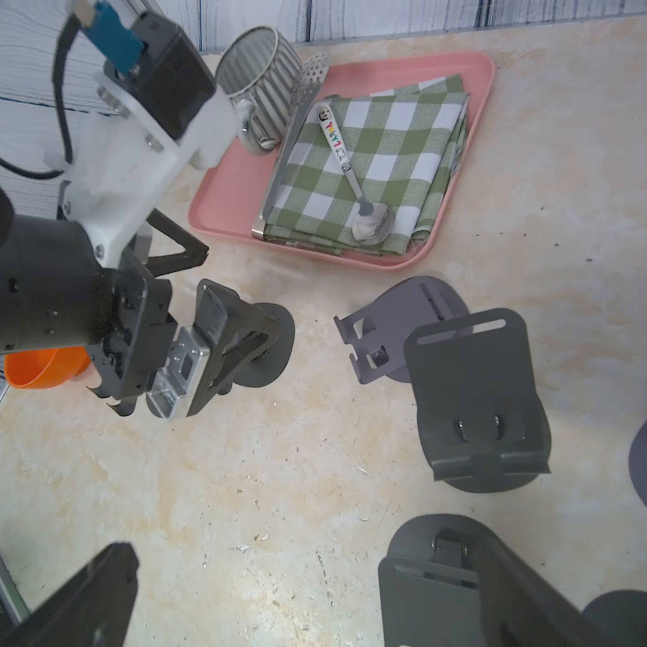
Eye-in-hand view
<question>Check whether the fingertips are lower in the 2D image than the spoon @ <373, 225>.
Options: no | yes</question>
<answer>yes</answer>
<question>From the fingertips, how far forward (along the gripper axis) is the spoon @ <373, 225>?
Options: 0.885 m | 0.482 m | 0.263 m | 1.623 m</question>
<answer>0.263 m</answer>
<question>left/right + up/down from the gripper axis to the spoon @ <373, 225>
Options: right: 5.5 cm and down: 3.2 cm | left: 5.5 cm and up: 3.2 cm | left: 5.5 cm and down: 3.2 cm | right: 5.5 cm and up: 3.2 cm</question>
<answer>right: 5.5 cm and up: 3.2 cm</answer>
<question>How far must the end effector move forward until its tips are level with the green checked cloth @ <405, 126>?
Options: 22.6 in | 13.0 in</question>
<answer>13.0 in</answer>
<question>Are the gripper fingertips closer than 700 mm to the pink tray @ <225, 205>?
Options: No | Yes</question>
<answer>Yes</answer>
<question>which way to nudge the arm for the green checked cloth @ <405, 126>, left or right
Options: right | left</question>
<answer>right</answer>
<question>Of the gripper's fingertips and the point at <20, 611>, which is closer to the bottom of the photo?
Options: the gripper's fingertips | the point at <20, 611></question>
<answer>the point at <20, 611></answer>
